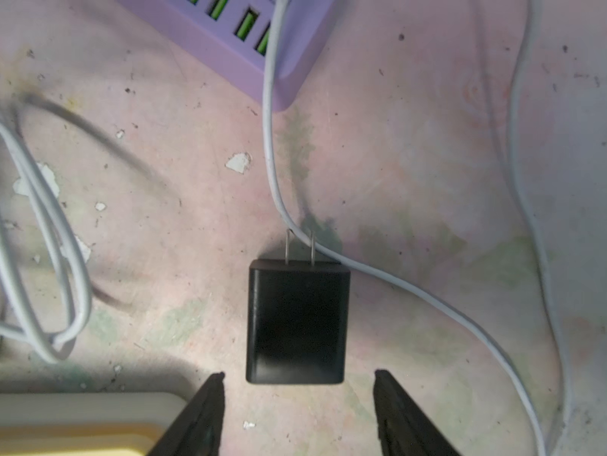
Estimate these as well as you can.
Prompt: Say right or left: where are the gripper jaws relative to the purple power strip in the photo?
Response: right

Prompt: Is the gripper's alignment error with respect to the black charger brick near (x=298, y=293) at most 3.3 cm?
Response: yes

Prompt: After a forward step of 3 cm, would the gripper's fingertips sit beyond the purple power strip?
Response: no

